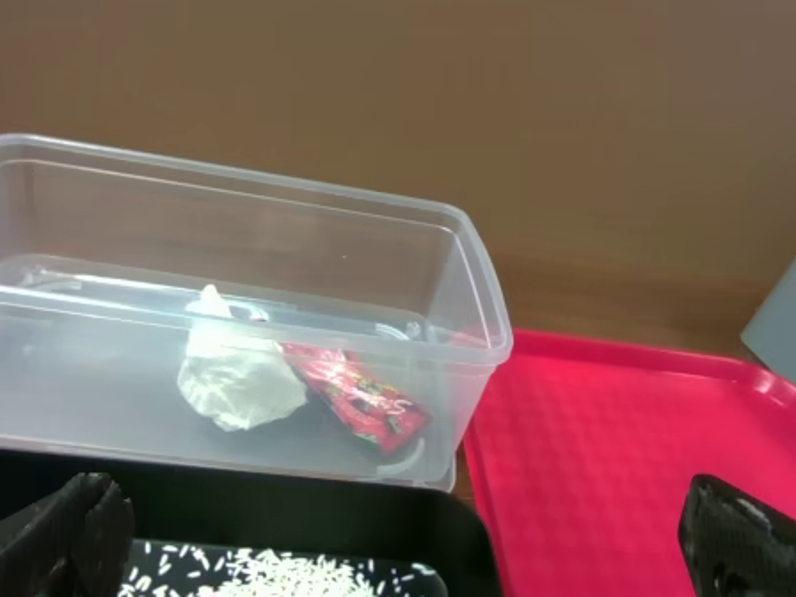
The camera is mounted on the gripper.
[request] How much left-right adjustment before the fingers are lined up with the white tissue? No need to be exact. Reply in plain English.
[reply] The lateral offset of the white tissue from the gripper fingertips is 3 inches to the left.
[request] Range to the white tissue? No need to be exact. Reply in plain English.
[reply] Looking through the camera, the white tissue is about 11 inches away.
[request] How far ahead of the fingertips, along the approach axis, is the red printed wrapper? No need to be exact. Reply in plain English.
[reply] Only counting the approach direction, the red printed wrapper is forward of the fingertip plane by 6 inches.
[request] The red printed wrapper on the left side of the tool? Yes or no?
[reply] yes
